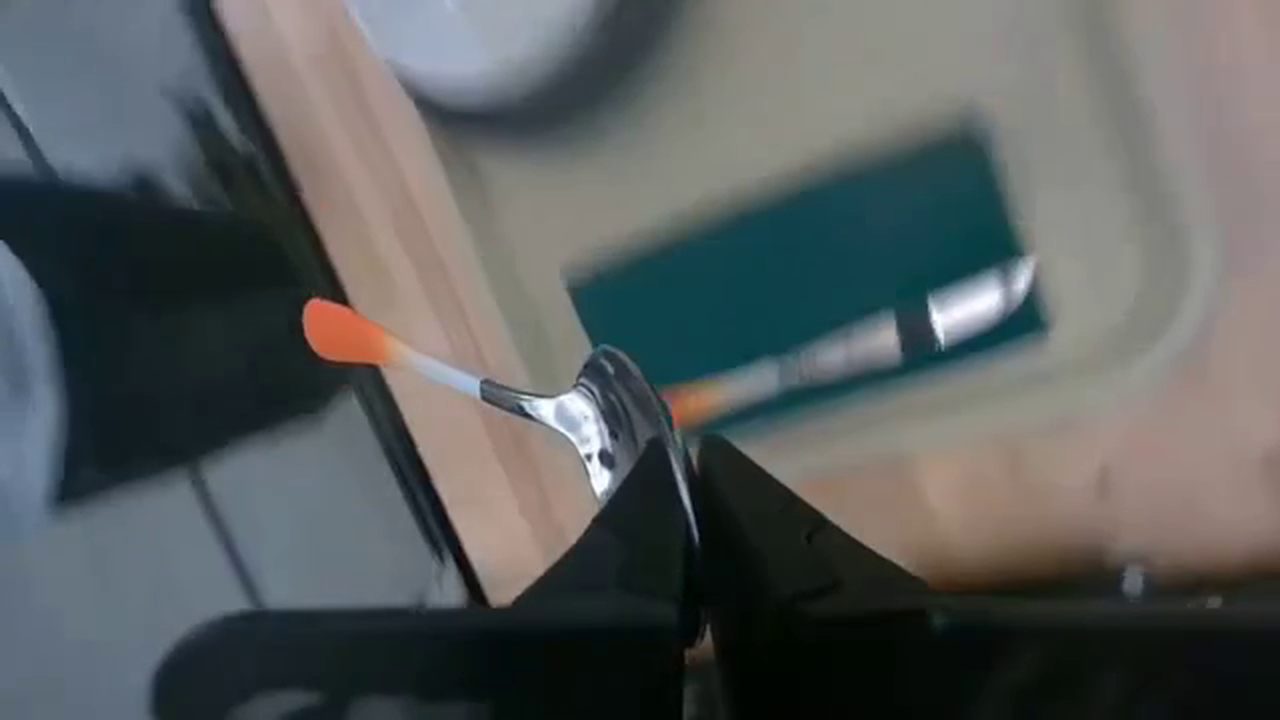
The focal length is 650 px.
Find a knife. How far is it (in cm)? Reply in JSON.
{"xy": [923, 329], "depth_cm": 33.5}
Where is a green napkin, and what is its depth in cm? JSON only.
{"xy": [731, 291], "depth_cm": 37.3}
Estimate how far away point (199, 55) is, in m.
0.517
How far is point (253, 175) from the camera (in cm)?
51.7
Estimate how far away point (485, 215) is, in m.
0.425
